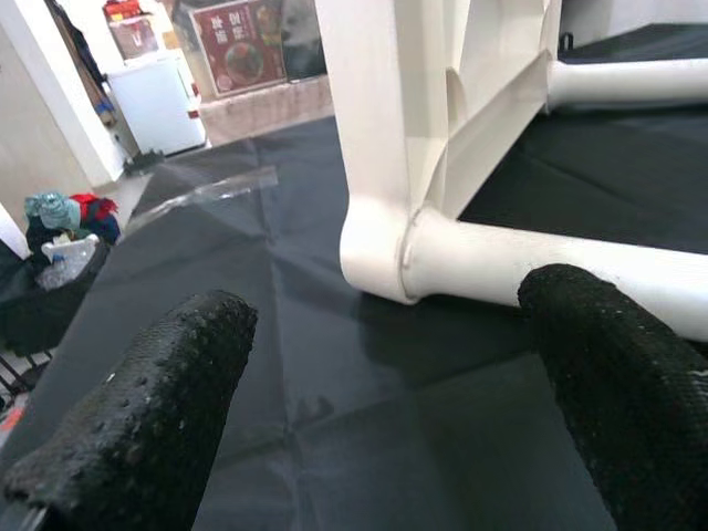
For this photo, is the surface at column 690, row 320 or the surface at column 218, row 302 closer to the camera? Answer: That's the surface at column 218, row 302.
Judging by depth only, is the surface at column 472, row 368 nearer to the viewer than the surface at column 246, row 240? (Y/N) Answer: Y
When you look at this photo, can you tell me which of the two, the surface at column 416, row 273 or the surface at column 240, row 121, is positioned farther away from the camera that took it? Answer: I think the surface at column 240, row 121.
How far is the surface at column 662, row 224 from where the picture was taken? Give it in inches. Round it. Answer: I'd say 10 inches.
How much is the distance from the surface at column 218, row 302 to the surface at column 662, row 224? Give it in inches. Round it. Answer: About 11 inches, straight-line.
